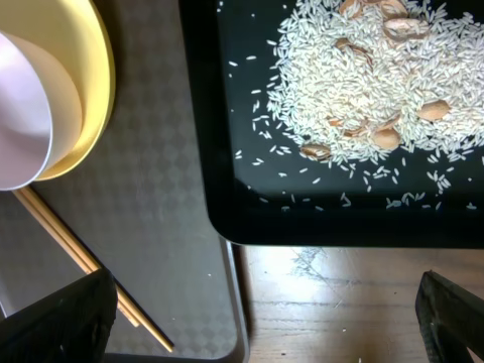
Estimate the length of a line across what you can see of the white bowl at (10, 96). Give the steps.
Actual span ≈ 11.1 cm
Edge pixels: (12, 35), (12, 189)
Span in the image = 189 − 35 = 154 px
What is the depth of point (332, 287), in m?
0.274
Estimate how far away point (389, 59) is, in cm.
20.7
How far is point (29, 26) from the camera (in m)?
0.251
